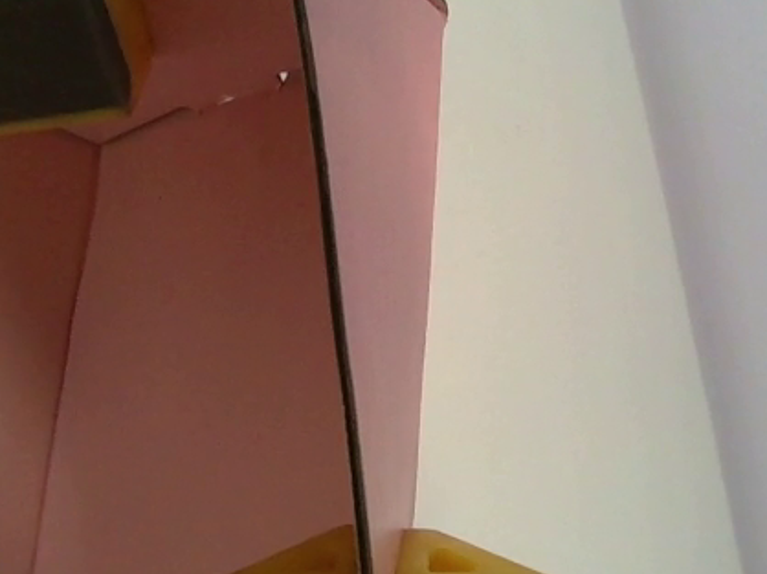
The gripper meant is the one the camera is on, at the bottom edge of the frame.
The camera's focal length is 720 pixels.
How far sideways must you move the gripper to be aligned with the paper box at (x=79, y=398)? Reply in plain English.
From here, 6.9 centimeters to the left.
What depth does the camera see the paper box at? Reply in plain English.
Around 16.6 centimeters.
